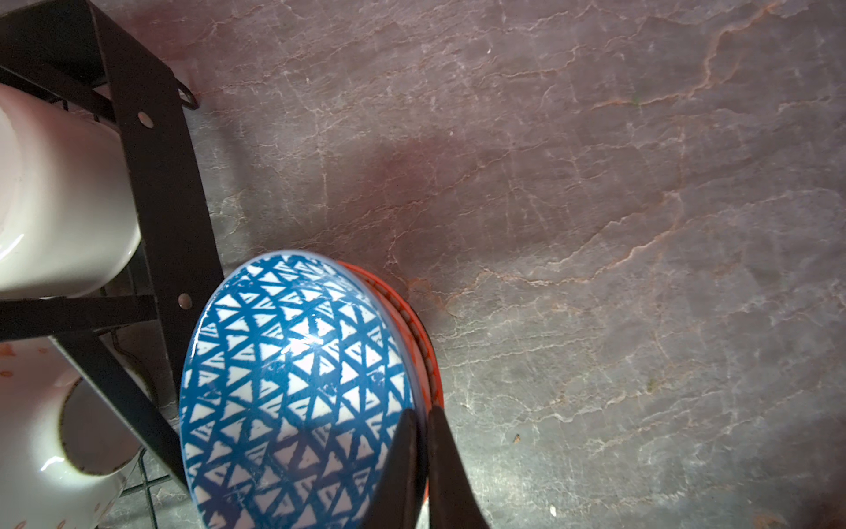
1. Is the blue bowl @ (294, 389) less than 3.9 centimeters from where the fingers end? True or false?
false
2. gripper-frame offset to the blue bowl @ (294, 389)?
left: 6.1 centimeters, then down: 3.5 centimeters, then forward: 4.5 centimeters
